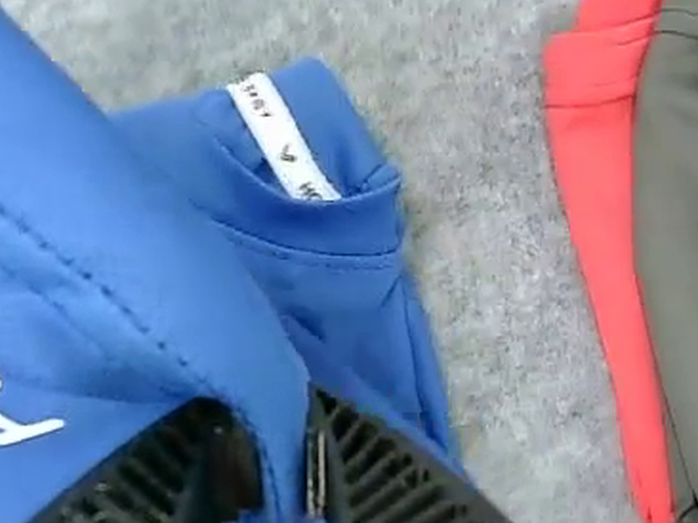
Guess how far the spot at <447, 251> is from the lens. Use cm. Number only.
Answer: 28.3
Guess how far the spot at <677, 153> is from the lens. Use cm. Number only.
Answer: 27.3
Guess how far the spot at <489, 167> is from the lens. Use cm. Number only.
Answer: 28.8
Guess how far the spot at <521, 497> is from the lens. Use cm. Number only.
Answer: 27.4
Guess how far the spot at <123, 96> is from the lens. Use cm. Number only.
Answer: 26.8
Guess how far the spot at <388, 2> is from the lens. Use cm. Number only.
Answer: 28.8
